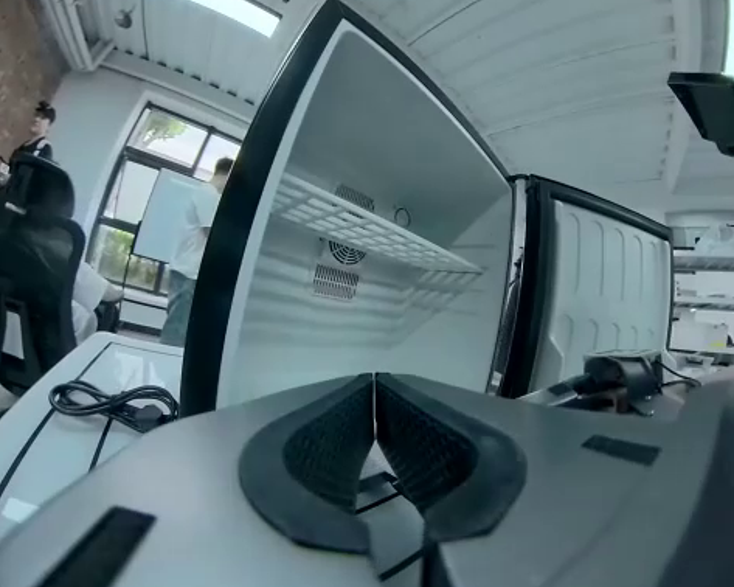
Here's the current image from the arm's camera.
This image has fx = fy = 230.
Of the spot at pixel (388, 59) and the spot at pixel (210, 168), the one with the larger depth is the spot at pixel (210, 168).
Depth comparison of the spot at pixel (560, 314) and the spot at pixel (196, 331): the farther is the spot at pixel (560, 314).
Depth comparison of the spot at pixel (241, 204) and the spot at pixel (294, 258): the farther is the spot at pixel (294, 258).
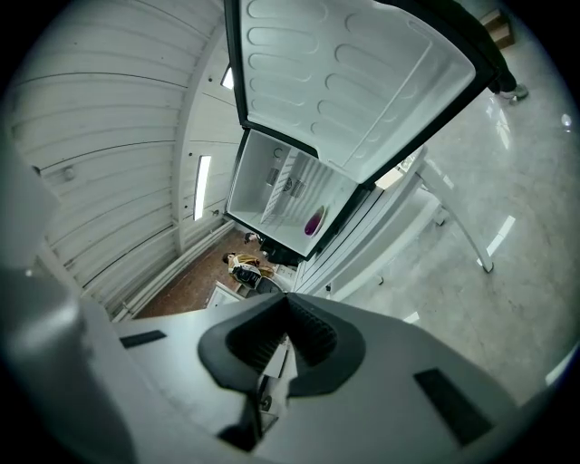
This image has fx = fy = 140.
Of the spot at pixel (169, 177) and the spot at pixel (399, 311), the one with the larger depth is the spot at pixel (169, 177).
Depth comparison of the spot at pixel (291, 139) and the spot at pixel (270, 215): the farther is the spot at pixel (270, 215).
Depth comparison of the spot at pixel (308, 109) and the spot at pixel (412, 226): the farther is the spot at pixel (412, 226).
